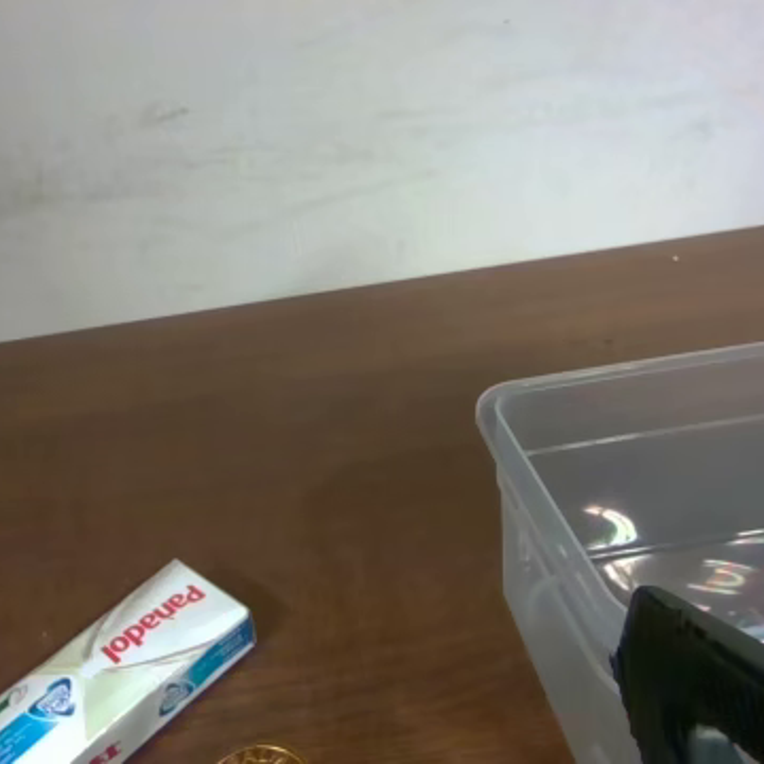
The TCP must translate sideways to align with the box at pixel (x=113, y=686), by 2.6 in left.
The along-axis distance from the fingertips to the box at pixel (x=113, y=686) works out to 4.3 in.
